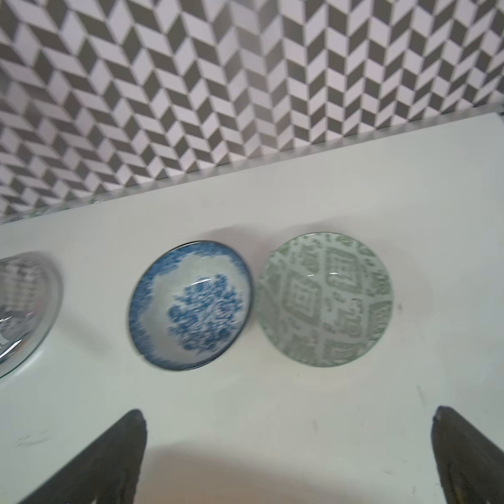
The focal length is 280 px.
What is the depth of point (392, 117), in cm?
40.5
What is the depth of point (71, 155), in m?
0.371
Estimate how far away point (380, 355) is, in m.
0.265
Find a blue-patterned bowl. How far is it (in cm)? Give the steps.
Location: (192, 296)
Opposite edges: (151, 265), (230, 344)
Apparent span = √((230 - 151)² + (344 - 265)²) = 112 px
Physical span ≈ 11.0 cm
Distance from the camera = focal length · physical span / apparent span = 280 · 11.0 / 112 = 27.5 cm
